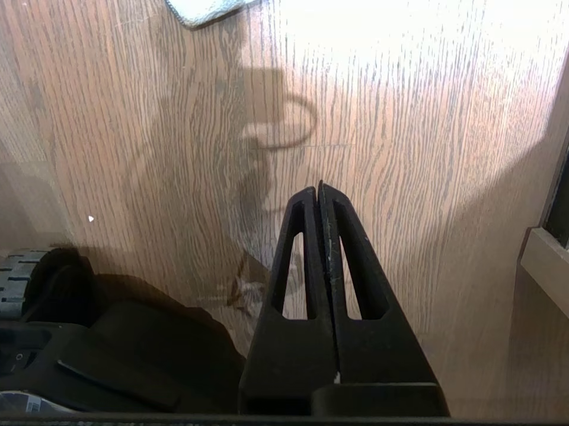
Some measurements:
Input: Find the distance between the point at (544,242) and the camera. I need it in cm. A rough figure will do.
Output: 46
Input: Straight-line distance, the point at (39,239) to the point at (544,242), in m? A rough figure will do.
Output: 0.65
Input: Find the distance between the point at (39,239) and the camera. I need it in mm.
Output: 516
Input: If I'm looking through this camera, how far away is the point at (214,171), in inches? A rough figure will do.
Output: 18
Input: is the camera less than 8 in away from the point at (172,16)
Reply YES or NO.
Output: NO
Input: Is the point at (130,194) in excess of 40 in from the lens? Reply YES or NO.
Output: NO
